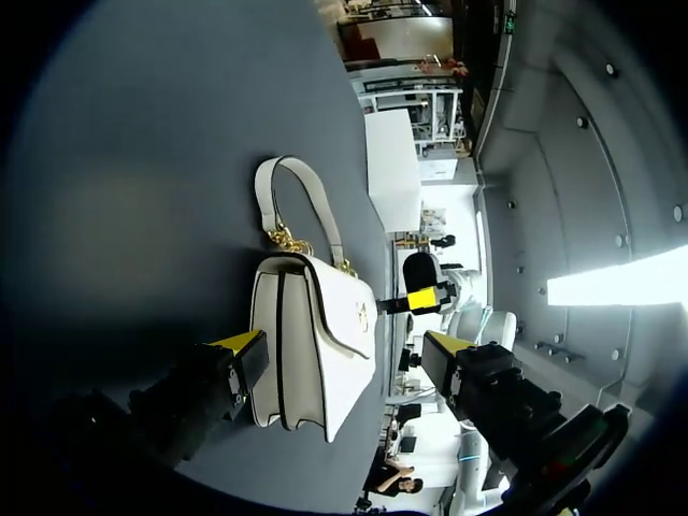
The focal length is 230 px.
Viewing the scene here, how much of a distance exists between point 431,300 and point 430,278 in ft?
0.264

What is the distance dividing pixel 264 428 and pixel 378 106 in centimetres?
367.3

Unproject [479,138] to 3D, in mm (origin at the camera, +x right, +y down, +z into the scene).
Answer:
(2910, -2520, 3738)

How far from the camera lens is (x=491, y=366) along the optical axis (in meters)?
0.071

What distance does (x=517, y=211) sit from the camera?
3.448 m

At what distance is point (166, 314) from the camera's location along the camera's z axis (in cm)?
8.7

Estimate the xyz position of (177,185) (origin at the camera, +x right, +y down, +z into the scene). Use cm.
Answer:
(-9.1, -3.9, 9.6)

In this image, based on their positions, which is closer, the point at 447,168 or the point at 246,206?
the point at 246,206

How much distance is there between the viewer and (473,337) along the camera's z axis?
414 millimetres

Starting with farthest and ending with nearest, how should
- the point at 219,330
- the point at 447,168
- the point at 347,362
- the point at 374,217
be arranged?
the point at 447,168 → the point at 374,217 → the point at 347,362 → the point at 219,330

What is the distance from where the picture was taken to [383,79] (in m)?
2.473

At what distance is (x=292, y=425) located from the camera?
0.126 m

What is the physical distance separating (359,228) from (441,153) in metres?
4.716

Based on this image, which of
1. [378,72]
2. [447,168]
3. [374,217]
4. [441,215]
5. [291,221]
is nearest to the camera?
[291,221]

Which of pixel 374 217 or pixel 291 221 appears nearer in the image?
pixel 291 221

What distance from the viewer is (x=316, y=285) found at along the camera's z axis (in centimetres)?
14.6

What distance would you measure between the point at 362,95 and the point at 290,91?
3.111m

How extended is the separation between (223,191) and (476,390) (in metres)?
0.174

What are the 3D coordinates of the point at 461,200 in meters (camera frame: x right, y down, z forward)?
(3.006, -1.419, 5.126)

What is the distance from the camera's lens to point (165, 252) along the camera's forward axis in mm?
90

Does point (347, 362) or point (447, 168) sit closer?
point (347, 362)

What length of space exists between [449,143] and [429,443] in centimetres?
617.5

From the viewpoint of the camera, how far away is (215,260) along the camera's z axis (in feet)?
0.412
